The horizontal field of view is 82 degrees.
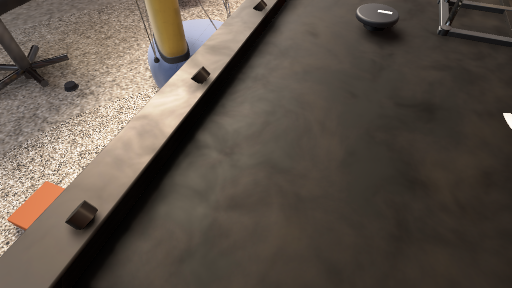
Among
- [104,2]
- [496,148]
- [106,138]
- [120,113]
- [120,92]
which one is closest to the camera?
[496,148]

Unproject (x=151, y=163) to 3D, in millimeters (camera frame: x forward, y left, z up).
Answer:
(309, 110, -21)

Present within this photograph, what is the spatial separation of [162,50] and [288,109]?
1.190 metres

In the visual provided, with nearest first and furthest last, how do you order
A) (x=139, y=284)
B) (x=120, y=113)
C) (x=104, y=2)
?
(x=139, y=284) < (x=120, y=113) < (x=104, y=2)

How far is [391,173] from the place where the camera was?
325mm

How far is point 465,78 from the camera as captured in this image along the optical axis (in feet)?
1.426

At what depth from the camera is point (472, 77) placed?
0.436 meters

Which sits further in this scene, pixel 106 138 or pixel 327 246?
pixel 106 138

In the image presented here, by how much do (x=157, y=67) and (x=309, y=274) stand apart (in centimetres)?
141.7

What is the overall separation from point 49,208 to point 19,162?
1.326m

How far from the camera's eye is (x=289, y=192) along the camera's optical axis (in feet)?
1.018

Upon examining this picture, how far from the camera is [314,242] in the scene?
27.5 centimetres

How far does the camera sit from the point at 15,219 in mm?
1054

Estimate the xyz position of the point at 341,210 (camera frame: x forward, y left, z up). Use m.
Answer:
(0.296, -0.086, -0.067)

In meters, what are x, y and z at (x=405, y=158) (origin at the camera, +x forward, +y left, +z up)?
(0.339, -0.173, -0.017)

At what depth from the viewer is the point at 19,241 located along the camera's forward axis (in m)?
0.251

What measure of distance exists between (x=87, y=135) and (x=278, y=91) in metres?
1.281

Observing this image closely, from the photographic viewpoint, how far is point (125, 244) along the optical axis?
27.5 centimetres

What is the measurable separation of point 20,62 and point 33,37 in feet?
1.680

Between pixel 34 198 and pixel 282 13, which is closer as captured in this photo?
pixel 282 13

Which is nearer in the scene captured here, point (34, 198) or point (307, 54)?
point (307, 54)

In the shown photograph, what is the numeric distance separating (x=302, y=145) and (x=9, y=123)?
1.681 metres

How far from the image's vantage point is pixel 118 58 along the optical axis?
5.923 ft
